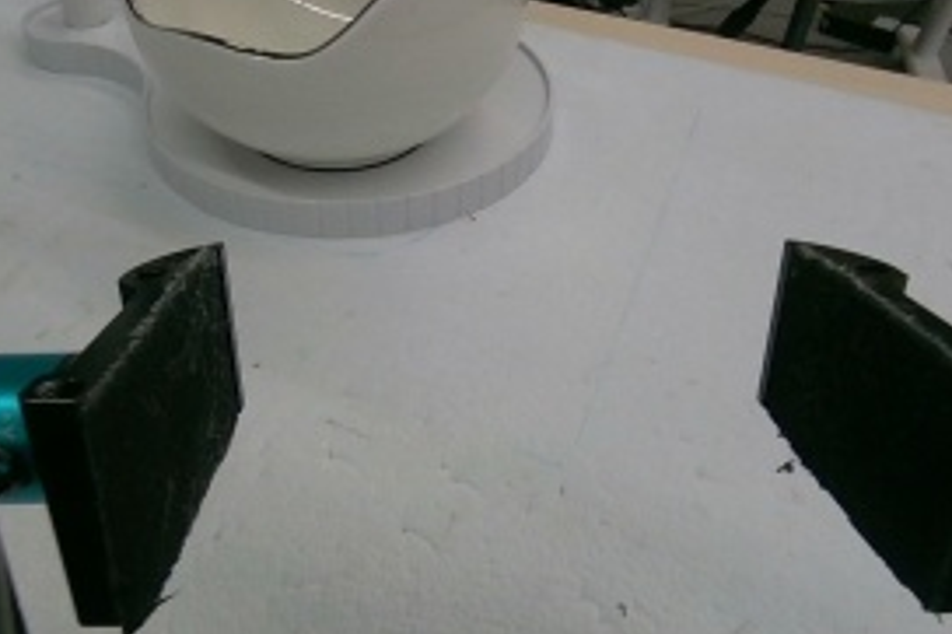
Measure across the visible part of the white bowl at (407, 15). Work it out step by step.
Real size ≈ 11.9 cm
Edges: (134, 40), (516, 40)
Size in pixels = 516 − 134 = 382 px
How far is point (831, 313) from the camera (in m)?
0.10
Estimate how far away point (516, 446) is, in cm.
20.4
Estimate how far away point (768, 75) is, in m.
0.36
